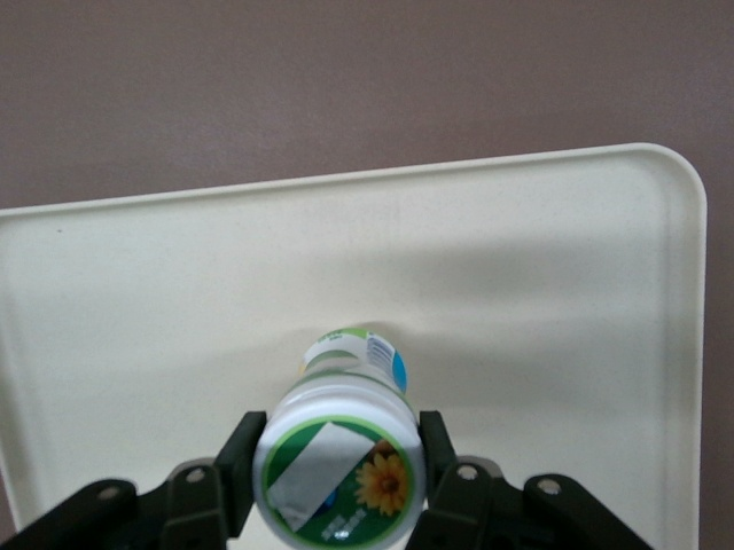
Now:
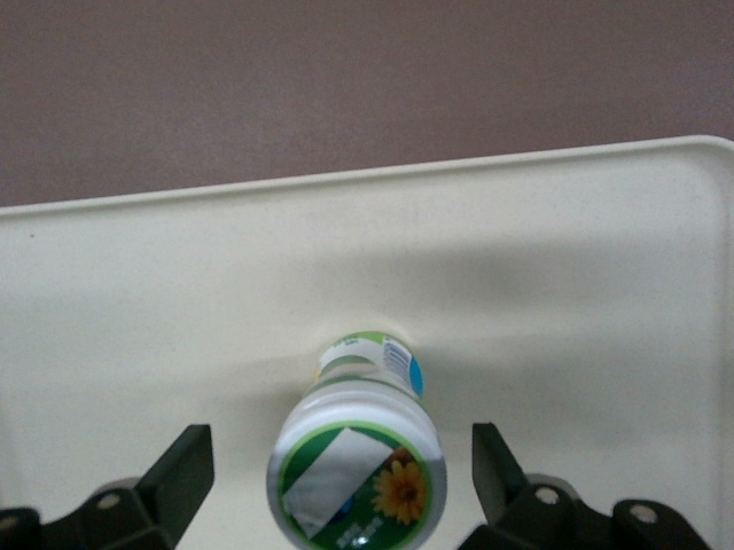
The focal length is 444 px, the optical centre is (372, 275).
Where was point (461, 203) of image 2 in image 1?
[437, 201]
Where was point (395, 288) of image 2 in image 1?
[379, 276]
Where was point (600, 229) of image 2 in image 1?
[559, 224]
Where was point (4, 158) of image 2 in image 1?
[33, 162]
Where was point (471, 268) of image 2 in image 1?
[447, 259]
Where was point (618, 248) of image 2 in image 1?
[575, 240]
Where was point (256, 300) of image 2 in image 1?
[257, 287]
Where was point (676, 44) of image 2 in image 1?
[622, 63]
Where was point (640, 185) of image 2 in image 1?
[593, 185]
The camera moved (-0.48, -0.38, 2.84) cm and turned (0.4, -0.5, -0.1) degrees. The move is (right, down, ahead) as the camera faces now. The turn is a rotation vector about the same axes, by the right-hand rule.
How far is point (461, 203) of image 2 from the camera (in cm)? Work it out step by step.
In image 1: (437, 201)
Lens distortion: small
Corrected for the turn = (437, 201) rotated by (-0.4, 0.5, 0.1) degrees = (441, 204)
Disparity in x = 441 - 461 = -20 px
Pixels from centre = 441 - 372 = 69 px
Depth = (focal length · move right - pixels from centre · move ahead) / disparity = (444 · (-0.48) - 69 · 2.84) / (-20) = (-213.12 - 195.96) / (-20) = -409.08 / (-20) = 20.5 cm
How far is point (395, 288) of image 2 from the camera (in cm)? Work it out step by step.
In image 1: (379, 276)
Lens distortion: small
Corrected for the turn = (379, 276) rotated by (-0.4, 0.5, 0.1) degrees = (383, 279)
Disparity in x = 383 - 395 = -12 px
Pixels from centre = 383 - 372 = 11 px
Depth = (focal length · move right - pixels from centre · move ahead) / disparity = (444 · (-0.48) - 11 · 2.84) / (-12) = (-213.12 - 31.24) / (-12) = -244.36 / (-12) = 20.4 cm
